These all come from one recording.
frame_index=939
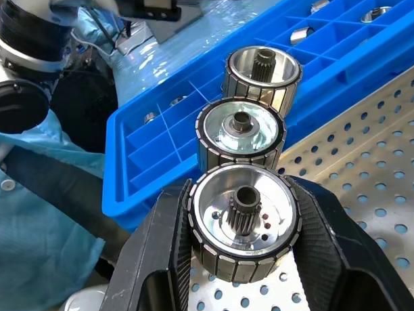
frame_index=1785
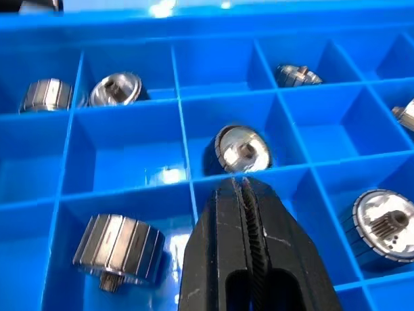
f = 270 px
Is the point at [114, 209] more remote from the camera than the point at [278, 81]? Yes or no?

no

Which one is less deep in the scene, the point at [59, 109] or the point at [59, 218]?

the point at [59, 218]

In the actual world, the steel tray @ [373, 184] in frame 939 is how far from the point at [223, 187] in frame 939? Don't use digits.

fourteen centimetres

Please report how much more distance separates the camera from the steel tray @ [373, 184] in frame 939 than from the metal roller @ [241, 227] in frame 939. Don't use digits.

ten centimetres

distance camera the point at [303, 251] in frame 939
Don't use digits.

eight centimetres

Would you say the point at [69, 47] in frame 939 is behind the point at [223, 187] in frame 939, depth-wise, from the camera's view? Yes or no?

yes

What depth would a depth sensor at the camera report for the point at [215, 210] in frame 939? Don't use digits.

nine centimetres

